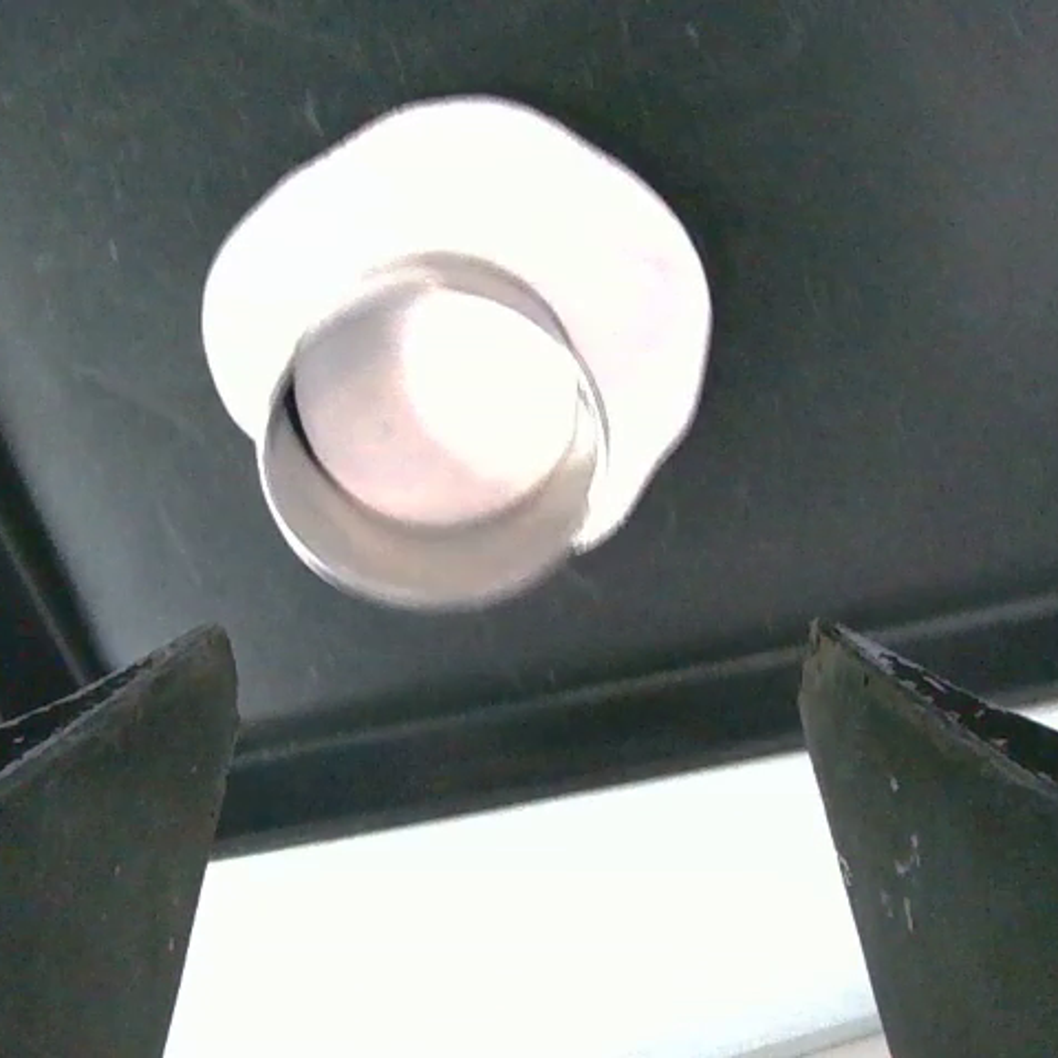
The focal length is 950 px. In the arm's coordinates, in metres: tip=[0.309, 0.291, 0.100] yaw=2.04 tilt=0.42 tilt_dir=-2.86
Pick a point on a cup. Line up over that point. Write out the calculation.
Cup: pixel (437, 450)
Spot straight below the gripper: (490, 447)
Error right in the picture ≈ -0.013 m
Error up in the picture ≈ -0.001 m
Picture right, in the arm's axes = (cos(yaw), sin(yaw)) = (cos(2.04), sin(2.04)) = (-0.452, 0.892)
Picture up, in the arm's axes = (-sin(yaw), cos(yaw)) = (-0.892, -0.452)
Move = error right × picture right + error up × picture up = -0.013 × (-0.452, 0.892) + (-0.001) × (-0.892, -0.452) = (0.007, -0.011) m
Target = tip + move = (0.309, 0.291) + (0.007, -0.011) = (0.316, 0.280) m
Distance to move = √(0.007² + (-0.011)²) = 0.013 m
Lined up before the move (within 0.02 m)? 0.013 < 0.02, so yes
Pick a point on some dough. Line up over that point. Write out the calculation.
Dough: pixel (649, 276)
Spot straight below the gripper: (490, 447)
Error right in the picture ≈ 0.035 m
Error up in the picture ≈ 0.040 m
Picture right, in the arm's axes = (cos(yaw), sin(yaw)) = (cos(2.04), sin(2.04)) = (-0.452, 0.892)
Picture up, in the arm's axes = (-sin(yaw), cos(yaw)) = (-0.892, -0.452)
Move = error right × picture right + error up × picture up = 0.035 × (-0.452, 0.892) + 0.040 × (-0.892, -0.452) = (-0.052, 0.013) m
Target = tip + move = (0.309, 0.291) + (-0.052, 0.013) = (0.257, 0.304) m
Distance to move = √((-0.052)² + 0.013²) = 0.054 m
Lined up before the move (within 0.02 m)? 0.054 ≥ 0.02, so no
